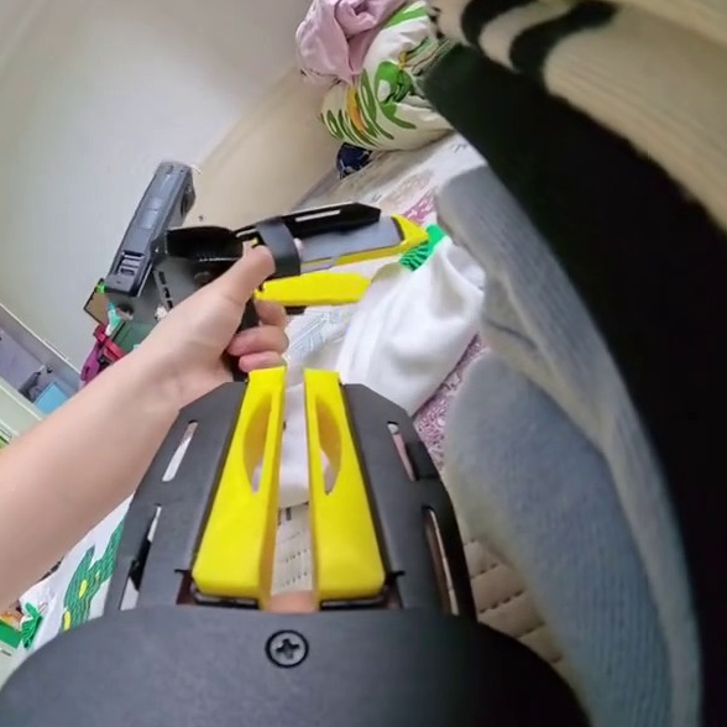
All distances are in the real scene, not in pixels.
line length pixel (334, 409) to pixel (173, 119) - 2.35m
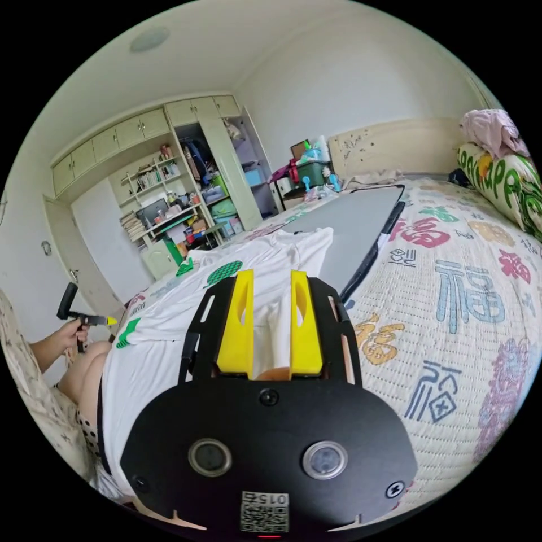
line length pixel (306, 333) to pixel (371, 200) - 0.87m
